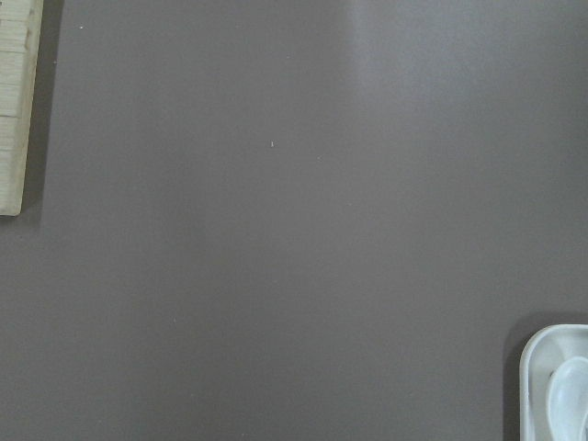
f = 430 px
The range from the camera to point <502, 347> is 320 mm.
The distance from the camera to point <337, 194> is 318 mm.
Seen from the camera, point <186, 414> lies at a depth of 290 mm.
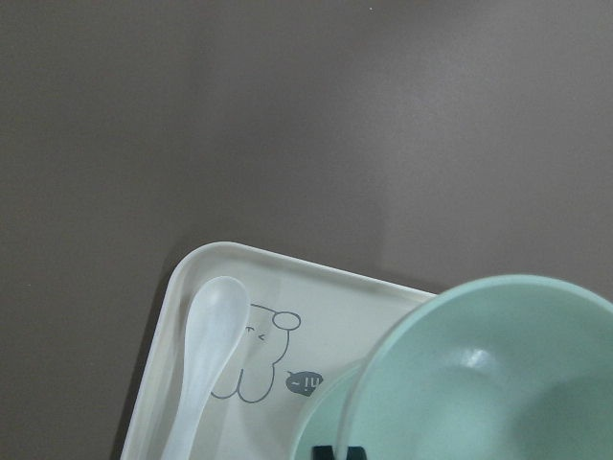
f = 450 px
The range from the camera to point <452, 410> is 200 mm.
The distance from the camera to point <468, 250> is 334 mm.
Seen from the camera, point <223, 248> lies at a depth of 282 mm.
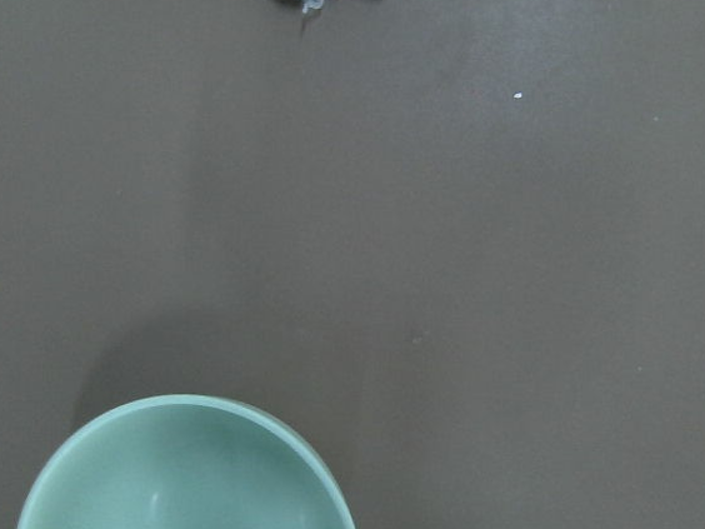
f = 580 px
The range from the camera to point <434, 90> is 269 mm.
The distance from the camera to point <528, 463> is 262 mm.
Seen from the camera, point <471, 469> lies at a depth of 264 mm.
